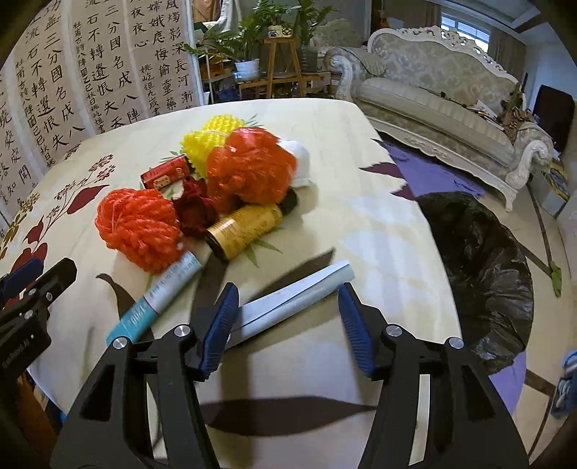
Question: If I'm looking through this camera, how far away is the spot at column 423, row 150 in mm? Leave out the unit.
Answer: 1319

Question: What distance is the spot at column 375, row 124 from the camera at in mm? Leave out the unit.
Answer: 1449

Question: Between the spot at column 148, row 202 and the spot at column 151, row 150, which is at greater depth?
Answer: spot at column 151, row 150

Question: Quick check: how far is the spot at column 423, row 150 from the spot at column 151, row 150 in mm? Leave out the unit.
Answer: 1642

